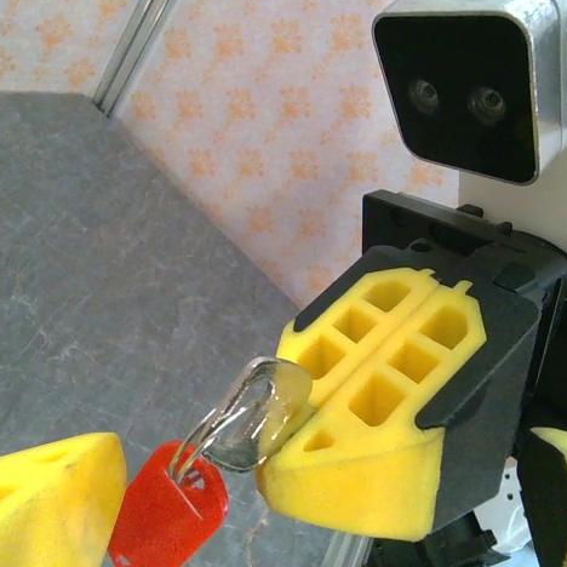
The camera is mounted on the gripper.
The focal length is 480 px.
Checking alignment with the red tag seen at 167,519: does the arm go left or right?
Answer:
left
